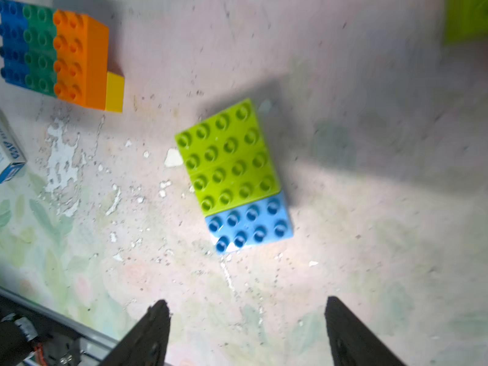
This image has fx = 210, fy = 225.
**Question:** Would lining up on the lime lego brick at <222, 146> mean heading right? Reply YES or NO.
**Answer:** NO

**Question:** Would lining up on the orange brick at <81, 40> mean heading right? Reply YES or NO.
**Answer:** NO

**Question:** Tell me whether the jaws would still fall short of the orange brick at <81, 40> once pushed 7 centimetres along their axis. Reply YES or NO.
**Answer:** YES

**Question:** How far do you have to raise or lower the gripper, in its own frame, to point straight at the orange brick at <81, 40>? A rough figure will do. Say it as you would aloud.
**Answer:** up eleven centimetres

